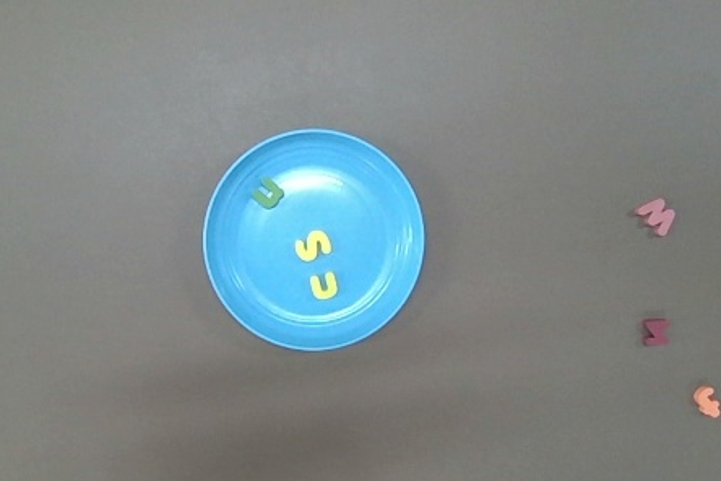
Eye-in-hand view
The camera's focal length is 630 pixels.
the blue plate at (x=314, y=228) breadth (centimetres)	20
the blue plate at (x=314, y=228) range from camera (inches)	23
